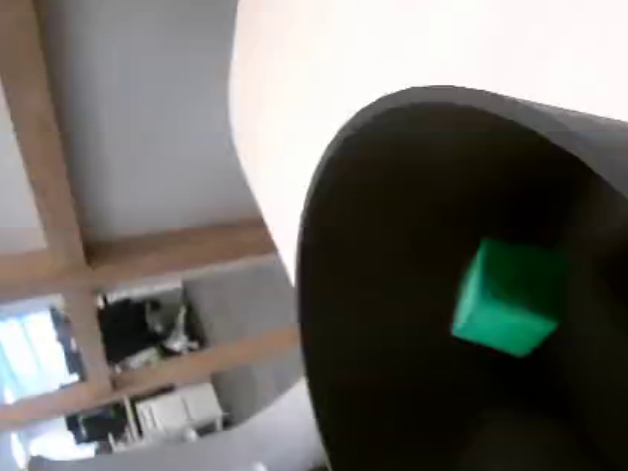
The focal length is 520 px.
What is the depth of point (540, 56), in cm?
17.3
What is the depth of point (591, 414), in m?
0.18
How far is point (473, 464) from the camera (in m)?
0.20
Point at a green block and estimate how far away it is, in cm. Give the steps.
Location: (512, 290)
Edges: (498, 349), (526, 245)
Span in the image = sqrt((526 - 498)^2 + (349 - 245)^2) = 108 px
Actual span: about 3.7 cm
Distance = focal length * actual span / span in the image = 520 * 3.7 / 108 = 17.8 cm
